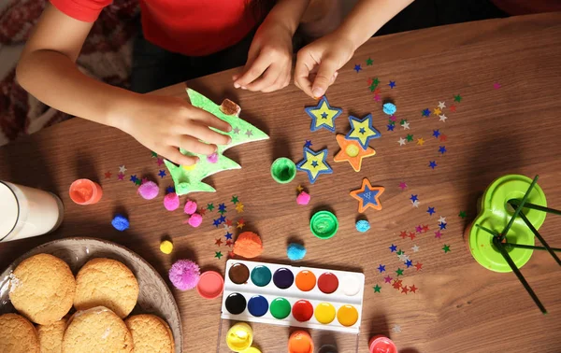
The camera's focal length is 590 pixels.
Operator: I'm about to grab the round cookie @ column 42, row 289. How wide is it?
Robot: 8.0 cm
Operator: real length of the watercolor paint set @ column 293, row 295?
Robot: 16.3 cm
Operator: Actual length of the star-shaped foam cutout @ column 352, row 152, please.
Robot: 4.7 cm
